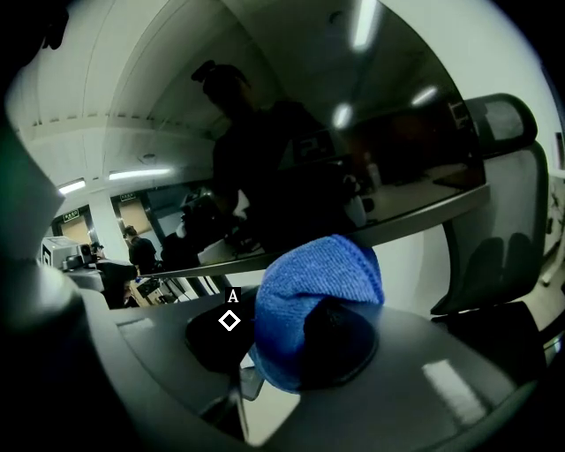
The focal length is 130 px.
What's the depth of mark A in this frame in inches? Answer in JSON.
{"answer_in": 2.6}
